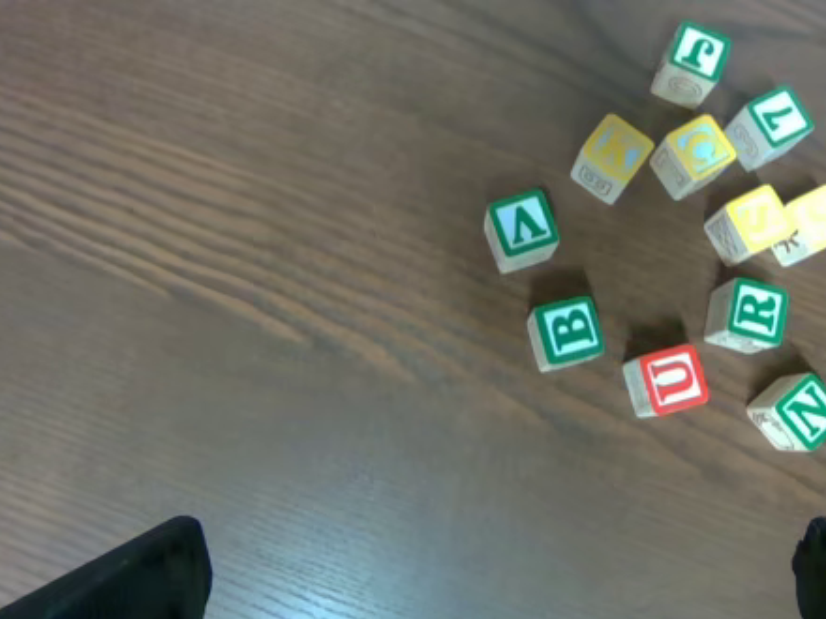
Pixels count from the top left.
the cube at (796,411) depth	0.305m.
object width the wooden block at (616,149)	0.030m.
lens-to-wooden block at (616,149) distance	0.320m.
